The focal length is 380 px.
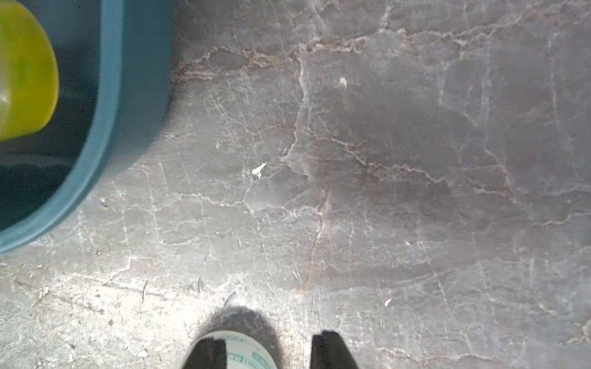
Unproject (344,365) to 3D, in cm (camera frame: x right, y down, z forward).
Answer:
(1.0, 3.5, 8.4)

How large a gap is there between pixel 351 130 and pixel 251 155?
0.042 meters

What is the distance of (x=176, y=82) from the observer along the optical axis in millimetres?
155

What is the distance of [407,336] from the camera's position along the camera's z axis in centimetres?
16.6

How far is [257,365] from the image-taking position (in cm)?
16.0

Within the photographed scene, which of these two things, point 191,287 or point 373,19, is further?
point 191,287

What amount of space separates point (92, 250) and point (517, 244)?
0.178 meters

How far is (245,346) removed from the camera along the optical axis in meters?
0.165

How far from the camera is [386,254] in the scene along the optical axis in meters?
0.162

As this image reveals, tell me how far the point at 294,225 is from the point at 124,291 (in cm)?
8.2

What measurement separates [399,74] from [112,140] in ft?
0.355

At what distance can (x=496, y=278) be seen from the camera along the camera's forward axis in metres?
0.161

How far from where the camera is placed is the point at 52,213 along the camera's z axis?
0.319 feet

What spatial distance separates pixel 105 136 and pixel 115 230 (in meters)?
0.086

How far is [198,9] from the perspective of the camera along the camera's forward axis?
150 millimetres

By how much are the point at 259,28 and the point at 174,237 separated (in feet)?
0.297

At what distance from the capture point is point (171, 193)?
0.163 meters

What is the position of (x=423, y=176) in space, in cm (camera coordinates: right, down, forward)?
(5.0, -0.4, 15.6)

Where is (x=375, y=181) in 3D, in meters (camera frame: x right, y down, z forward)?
(0.032, -0.002, 0.157)

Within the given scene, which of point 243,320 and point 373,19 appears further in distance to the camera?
point 243,320
